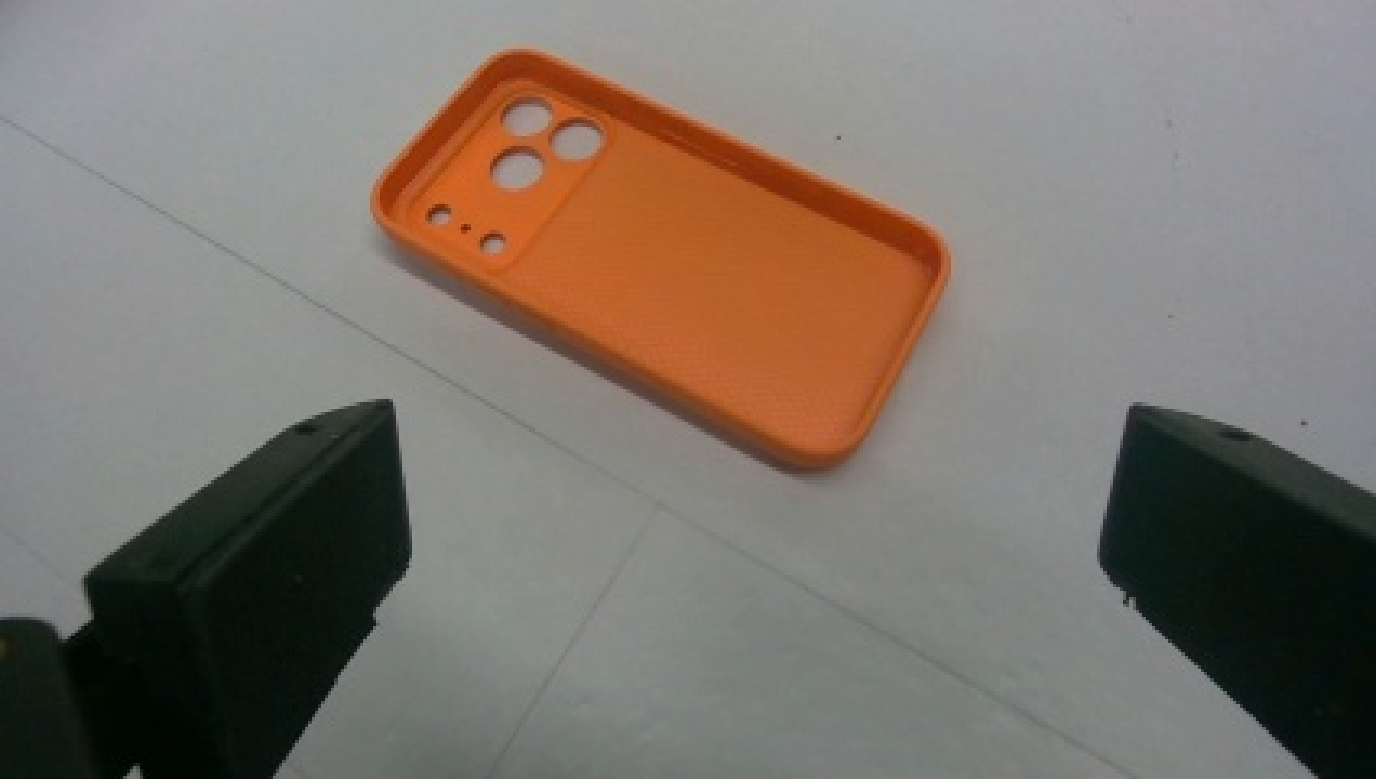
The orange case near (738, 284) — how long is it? approximately 15.6 centimetres
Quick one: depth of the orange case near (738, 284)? approximately 19.6 centimetres
